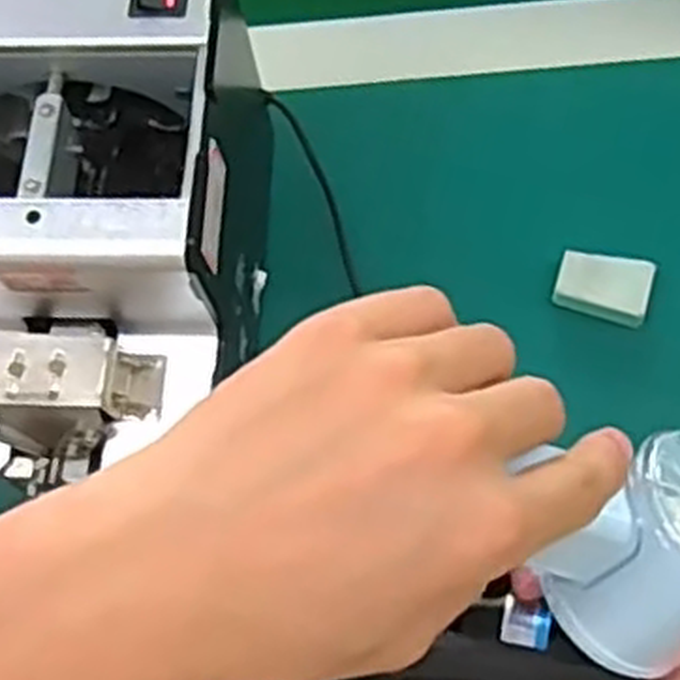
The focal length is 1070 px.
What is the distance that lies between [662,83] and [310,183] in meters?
0.19

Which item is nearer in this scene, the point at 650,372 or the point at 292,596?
the point at 292,596

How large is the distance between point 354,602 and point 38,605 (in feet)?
0.24

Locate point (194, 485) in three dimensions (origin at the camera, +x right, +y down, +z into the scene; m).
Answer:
(-0.035, 0.034, 0.261)

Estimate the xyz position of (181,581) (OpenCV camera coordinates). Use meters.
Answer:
(-0.037, 0.055, 0.257)

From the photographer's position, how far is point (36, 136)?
37.3 cm

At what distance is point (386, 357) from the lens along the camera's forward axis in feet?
0.88

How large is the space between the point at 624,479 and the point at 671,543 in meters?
0.02

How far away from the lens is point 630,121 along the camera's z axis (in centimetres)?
52.0

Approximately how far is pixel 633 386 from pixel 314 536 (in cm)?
26.0

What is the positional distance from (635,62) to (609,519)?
29.1cm

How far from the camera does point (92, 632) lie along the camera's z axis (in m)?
0.26

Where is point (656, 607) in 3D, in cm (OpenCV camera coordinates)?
(9.3, 7.8, 32.7)

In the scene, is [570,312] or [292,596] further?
[570,312]

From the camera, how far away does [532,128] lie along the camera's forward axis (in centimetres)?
52.6

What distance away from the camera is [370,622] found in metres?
0.26

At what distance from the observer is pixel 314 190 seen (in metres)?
0.49

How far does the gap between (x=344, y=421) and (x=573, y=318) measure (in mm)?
243

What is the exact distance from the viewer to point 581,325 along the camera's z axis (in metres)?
0.48

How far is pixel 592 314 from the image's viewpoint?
47.2 centimetres
